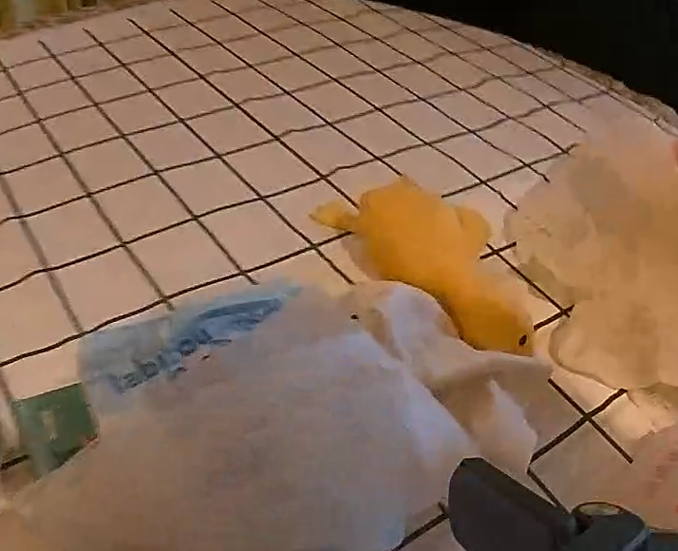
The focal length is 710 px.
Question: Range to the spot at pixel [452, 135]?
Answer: 42.0 cm

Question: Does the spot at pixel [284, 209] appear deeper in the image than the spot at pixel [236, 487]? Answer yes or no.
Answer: yes

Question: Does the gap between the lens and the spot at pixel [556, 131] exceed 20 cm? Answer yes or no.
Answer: yes

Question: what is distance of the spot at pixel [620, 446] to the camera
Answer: 25.7 cm

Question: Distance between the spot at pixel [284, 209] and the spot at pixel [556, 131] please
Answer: 20.1 cm

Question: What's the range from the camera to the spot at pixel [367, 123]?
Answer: 42.1 cm

